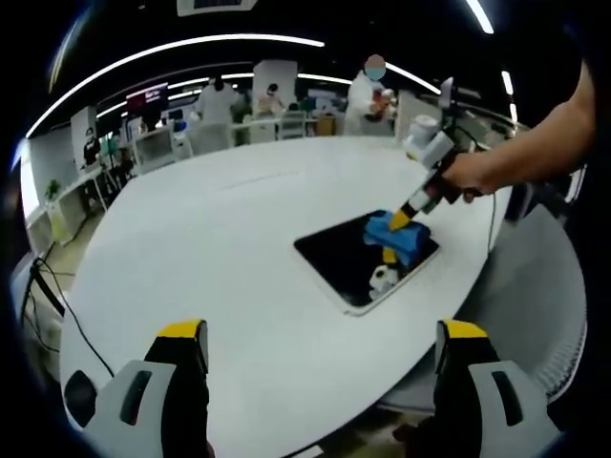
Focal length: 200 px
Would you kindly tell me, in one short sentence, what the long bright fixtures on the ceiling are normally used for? They are normally used to light the room.
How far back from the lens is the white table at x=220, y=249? 31.9 cm
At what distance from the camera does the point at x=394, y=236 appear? 32.5 cm
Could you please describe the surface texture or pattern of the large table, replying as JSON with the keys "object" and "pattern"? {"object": "large table", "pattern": "plain and smooth"}
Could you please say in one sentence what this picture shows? A fisheye view of an office-like room shows a large white table where someone's hand holds a yellow-tipped gripper over a blue item on a black tray-like surface, with people and desks in the background.
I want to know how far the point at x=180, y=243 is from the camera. 32.5 cm
